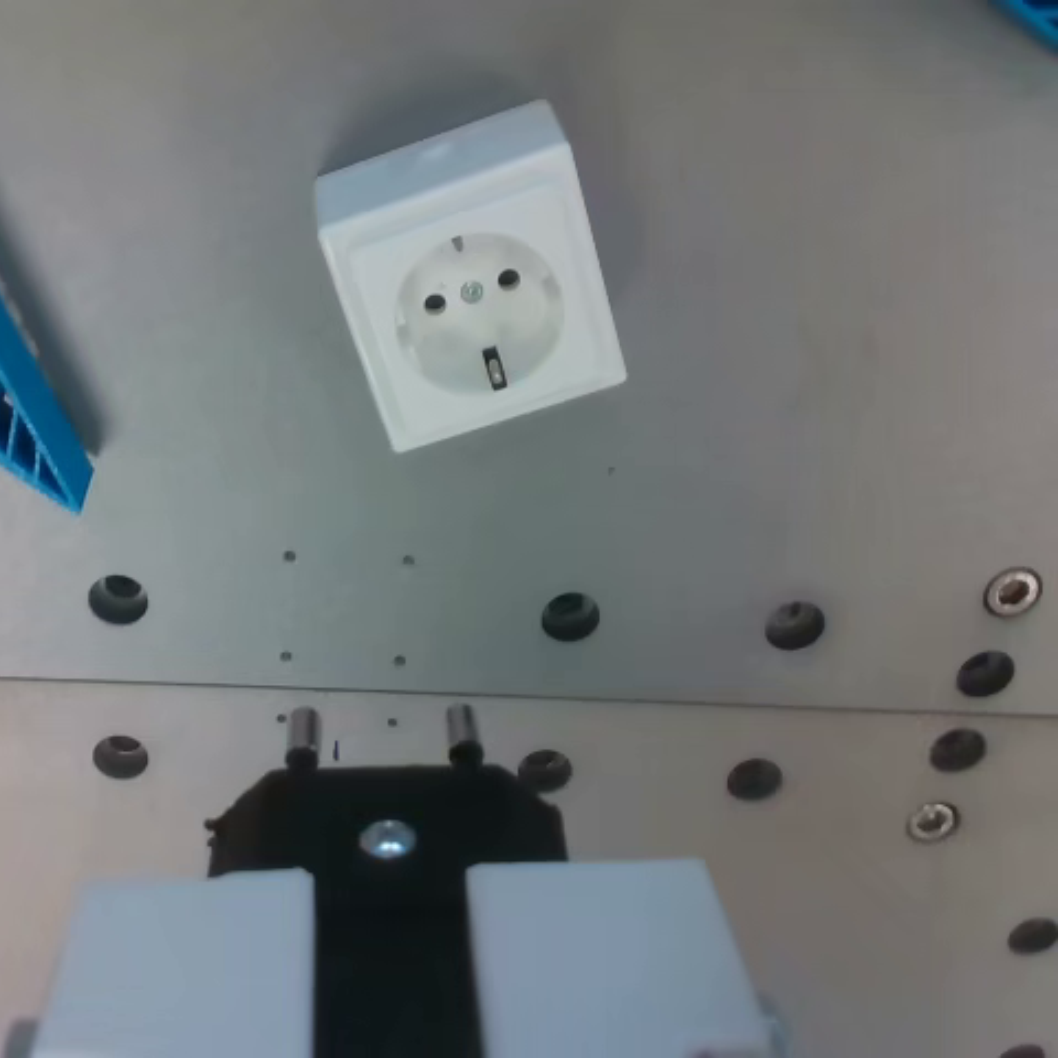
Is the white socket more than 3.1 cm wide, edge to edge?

Yep

